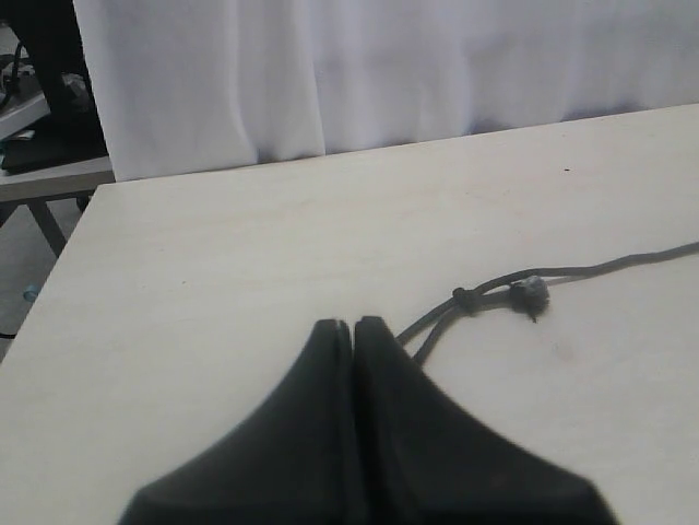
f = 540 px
- Depth of the spot at pixel column 115, row 224 from the viewer? I need it in cm.
= 55.3
- Tell me the distance from the viewpoint to the spot at pixel column 257, row 391. I need it in cm.
= 35.7
- Along the viewing direction, how far away is the spot at pixel column 517, row 107? I need it in cm.
= 68.1
- Which is the far one, the spot at pixel column 509, row 272 or the spot at pixel column 424, row 441?
= spot at pixel column 509, row 272
- What is the distance between the spot at pixel column 517, row 107 and the spot at pixel column 424, row 441, measured point to point? I need it in cm.
= 67.4
- Does the spot at pixel column 198, row 253 sit beyond the 120 centimeters mark from the camera? Write 1 for yes and 0 for no.
= 0
